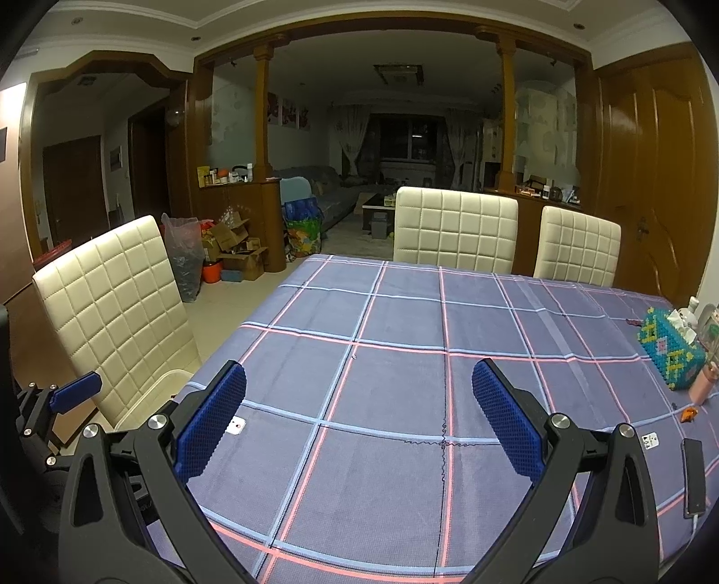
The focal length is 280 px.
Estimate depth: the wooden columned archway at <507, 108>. 1562 millimeters
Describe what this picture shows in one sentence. A gripper with two fingers is held over a dining table with a plaid cloth, with cream padded chairs around it and a dim living room beyond a wooden archway.
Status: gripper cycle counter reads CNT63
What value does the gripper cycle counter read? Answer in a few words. CNT63
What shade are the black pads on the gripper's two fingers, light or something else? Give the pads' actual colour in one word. Blue
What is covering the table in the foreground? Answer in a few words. A checked cloth
